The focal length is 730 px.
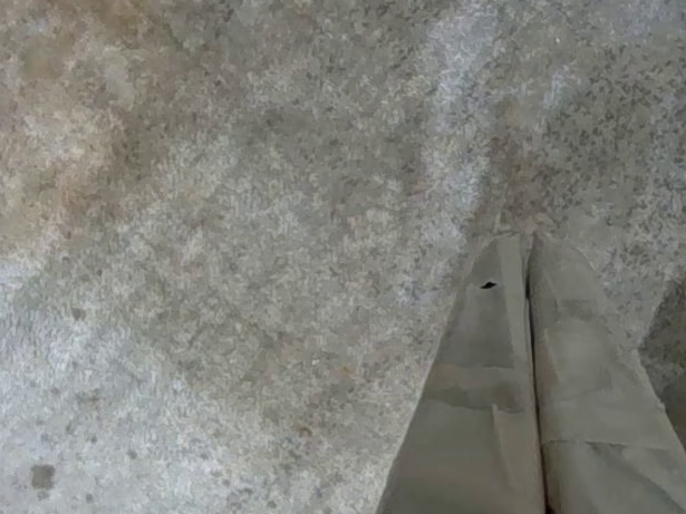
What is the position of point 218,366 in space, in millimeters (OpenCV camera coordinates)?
(-84, 76, 513)

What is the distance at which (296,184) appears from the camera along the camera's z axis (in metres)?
0.477

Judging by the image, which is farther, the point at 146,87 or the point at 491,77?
the point at 146,87

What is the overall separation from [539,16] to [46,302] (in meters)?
0.377

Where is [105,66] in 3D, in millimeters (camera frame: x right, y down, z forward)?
(-145, -118, 484)

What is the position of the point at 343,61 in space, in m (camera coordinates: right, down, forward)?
(0.002, -0.120, 0.457)

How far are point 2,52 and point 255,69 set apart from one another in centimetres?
16.0

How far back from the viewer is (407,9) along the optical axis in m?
0.443

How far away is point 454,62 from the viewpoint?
44.5cm

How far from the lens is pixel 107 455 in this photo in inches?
21.46

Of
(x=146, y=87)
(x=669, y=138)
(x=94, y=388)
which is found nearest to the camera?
(x=669, y=138)

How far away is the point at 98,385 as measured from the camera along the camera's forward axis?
0.533m

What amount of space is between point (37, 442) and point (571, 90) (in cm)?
44.7

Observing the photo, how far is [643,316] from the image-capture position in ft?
1.495

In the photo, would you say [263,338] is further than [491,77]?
Yes

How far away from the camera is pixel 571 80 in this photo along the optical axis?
434 millimetres

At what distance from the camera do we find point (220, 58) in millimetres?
470

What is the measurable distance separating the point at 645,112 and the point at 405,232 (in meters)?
0.169

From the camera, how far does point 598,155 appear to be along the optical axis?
0.440 m

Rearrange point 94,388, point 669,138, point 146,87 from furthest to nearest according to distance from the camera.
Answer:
point 94,388 > point 146,87 > point 669,138

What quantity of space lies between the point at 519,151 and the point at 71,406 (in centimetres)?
36.0

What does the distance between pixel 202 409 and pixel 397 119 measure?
9.58 inches

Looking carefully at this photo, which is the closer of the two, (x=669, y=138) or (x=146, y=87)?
(x=669, y=138)
